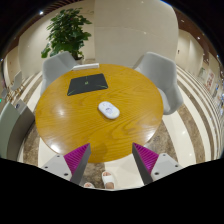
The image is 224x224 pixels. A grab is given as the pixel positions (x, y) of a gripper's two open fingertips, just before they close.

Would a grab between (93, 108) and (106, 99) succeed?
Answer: No

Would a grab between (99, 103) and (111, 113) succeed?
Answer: No

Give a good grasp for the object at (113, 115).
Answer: [[99, 116], [116, 106]]

